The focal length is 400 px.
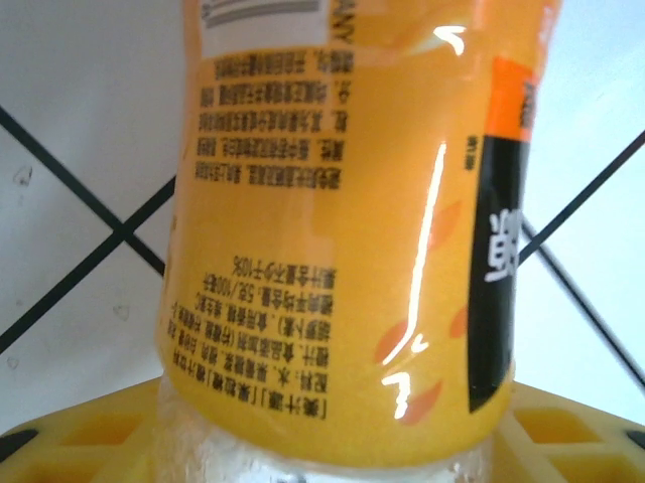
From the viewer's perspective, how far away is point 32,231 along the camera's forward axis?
0.116 m

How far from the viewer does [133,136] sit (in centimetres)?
11.7

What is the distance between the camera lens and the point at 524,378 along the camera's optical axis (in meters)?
0.152

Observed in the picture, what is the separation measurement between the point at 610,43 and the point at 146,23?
0.156 metres

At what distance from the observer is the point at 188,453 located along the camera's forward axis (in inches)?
2.20

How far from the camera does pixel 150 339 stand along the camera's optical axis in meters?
0.125

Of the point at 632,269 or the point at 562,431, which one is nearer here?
the point at 562,431

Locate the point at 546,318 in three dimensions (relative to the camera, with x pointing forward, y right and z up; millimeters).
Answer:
(150, 86, -28)

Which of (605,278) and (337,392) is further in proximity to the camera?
(605,278)

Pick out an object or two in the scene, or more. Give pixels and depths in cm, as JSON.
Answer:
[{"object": "blurry orange bottle", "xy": [343, 252], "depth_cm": 4.5}]

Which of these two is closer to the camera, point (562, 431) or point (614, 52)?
point (562, 431)

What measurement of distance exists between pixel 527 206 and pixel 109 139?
140 mm

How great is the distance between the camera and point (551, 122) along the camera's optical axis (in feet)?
0.460

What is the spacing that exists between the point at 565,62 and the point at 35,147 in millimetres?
174

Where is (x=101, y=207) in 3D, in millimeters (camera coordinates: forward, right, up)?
(118, -66, 11)

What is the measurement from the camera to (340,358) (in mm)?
46

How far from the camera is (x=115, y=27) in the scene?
113 mm

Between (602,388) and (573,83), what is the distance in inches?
4.71
